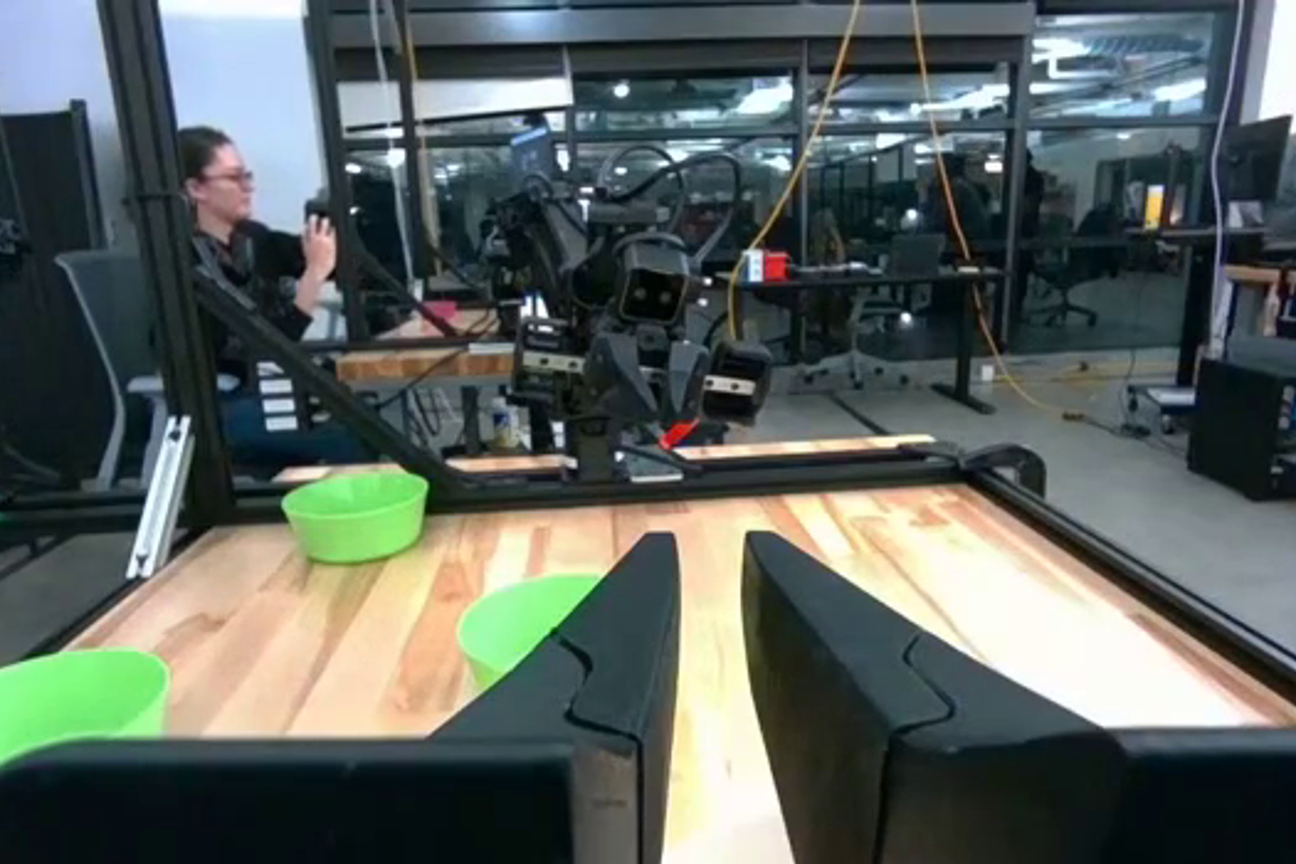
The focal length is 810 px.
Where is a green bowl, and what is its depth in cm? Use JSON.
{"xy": [364, 527], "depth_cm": 64.3}
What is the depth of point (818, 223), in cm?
424.2
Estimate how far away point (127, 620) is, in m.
0.571
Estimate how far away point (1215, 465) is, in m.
2.885
